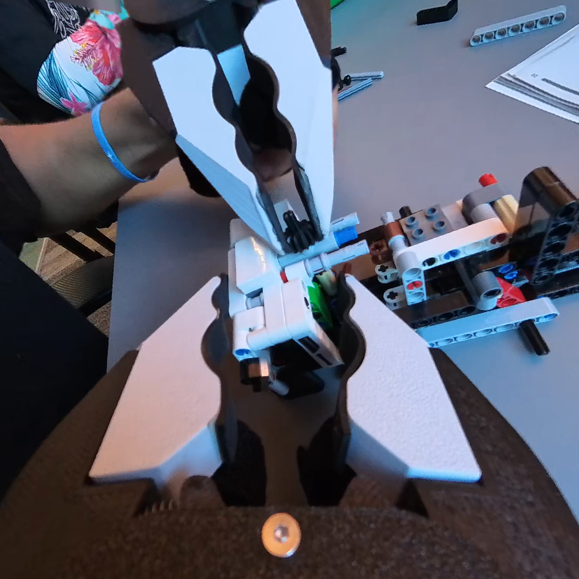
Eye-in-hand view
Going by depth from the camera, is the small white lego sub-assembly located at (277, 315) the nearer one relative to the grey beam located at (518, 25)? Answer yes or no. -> Yes
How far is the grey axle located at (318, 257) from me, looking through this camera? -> 12.6cm
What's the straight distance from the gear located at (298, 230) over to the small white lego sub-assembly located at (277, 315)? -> 3.4cm
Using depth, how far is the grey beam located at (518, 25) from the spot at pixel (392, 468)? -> 31.6cm
